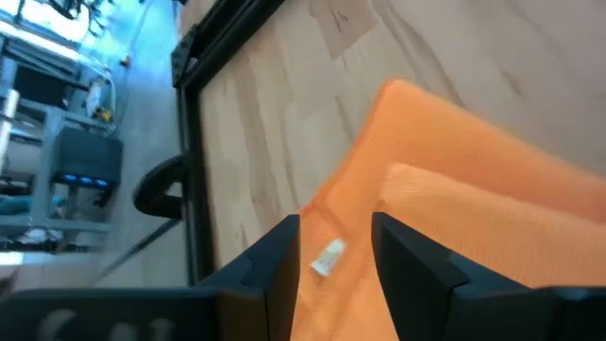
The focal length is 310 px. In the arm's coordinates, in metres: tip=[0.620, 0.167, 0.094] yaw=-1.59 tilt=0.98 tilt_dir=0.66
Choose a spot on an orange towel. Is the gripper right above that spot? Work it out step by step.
Orange towel: pixel (461, 157)
Where the gripper would land: (431, 248)
Offset right in the image: about 0.026 m
Offset up in the image: about 0.044 m
Image right, in the arm's axes = (cos(yaw), sin(yaw)) = (cos(-1.59), sin(-1.59)) = (-0.019, -1.000)
Image up, in the arm's axes = (-sin(yaw), cos(yaw)) = (1.000, -0.019)
Move = offset right * image right + offset up * image up = 0.026 * (-0.019, -1.000) + 0.044 * (1.000, -0.019) = (0.044, -0.027) m
New position = tip + move = (0.620, 0.167) + (0.044, -0.027) = (0.664, 0.140) m
Distance to move = sqrt(0.044^2 + (-0.027)^2) = 0.052 m
Lined up (within 0.02 m)? 0.052 >= 0.02, so no
